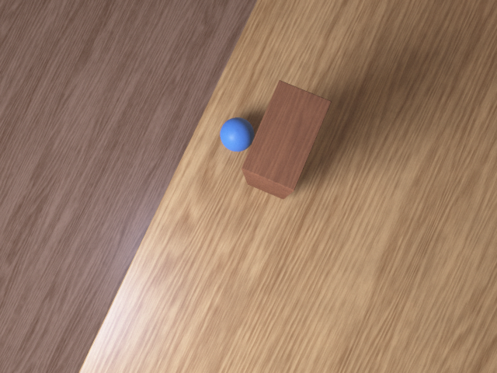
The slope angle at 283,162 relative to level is 0°.
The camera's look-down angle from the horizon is 86°.
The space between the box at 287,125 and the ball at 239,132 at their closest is 0.019m.
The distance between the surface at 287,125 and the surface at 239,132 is 0.211m.
